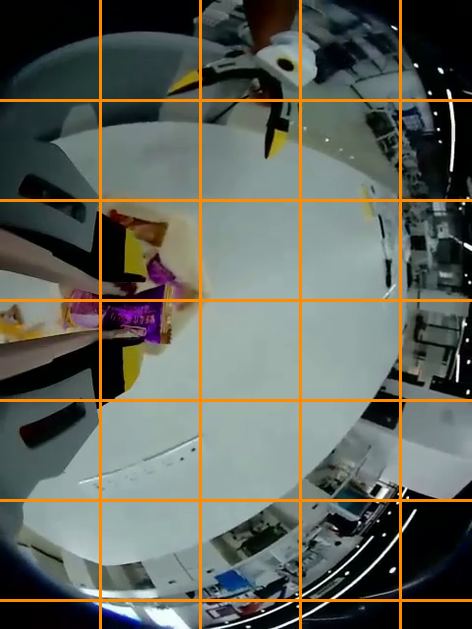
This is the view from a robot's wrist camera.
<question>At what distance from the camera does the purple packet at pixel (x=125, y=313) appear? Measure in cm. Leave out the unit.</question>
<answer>10.4</answer>
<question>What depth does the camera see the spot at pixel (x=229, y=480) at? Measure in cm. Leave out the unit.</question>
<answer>41.4</answer>
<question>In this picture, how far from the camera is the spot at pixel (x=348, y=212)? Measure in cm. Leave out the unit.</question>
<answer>54.7</answer>
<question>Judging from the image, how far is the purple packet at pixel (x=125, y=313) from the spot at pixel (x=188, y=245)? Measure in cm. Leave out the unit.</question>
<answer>20.1</answer>
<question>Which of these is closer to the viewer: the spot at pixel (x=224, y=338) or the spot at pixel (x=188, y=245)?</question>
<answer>spot at pixel (x=188, y=245)</answer>
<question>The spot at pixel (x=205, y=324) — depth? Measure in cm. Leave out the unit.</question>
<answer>33.1</answer>
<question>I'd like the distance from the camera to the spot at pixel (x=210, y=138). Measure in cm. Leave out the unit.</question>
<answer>28.3</answer>
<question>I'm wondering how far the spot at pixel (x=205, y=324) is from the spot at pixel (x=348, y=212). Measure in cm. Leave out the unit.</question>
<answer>58.0</answer>
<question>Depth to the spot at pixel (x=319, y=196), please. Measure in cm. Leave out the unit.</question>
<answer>45.7</answer>
